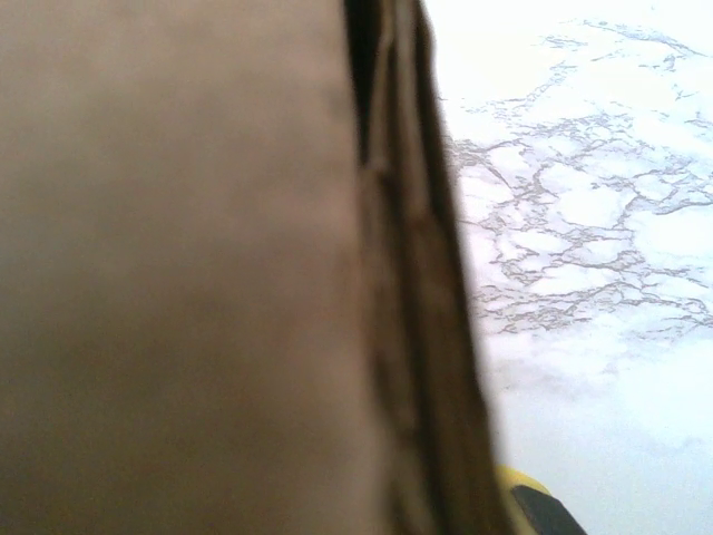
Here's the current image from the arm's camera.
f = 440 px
What's the z-distance of the spot at (540, 214) from the camera?
=> 8.4 inches
Please tell me whether the spot at (528, 104) or the spot at (589, 367) is farther from the camera.
=> The spot at (528, 104)
The spot at (687, 309) nearer to the lens than the spot at (480, 127)? (Y/N)
=> Y
Depth to the spot at (563, 186), please.
=> 8.7 inches
Between the spot at (528, 104) and the spot at (687, 309), what's the distance?
=> 5.3 inches
Is the camera more than 10 inches away from the spot at (680, 297)? (Y/N)
=> N
How far off is the spot at (680, 297) from the spot at (589, 367)?
=> 2.3 inches
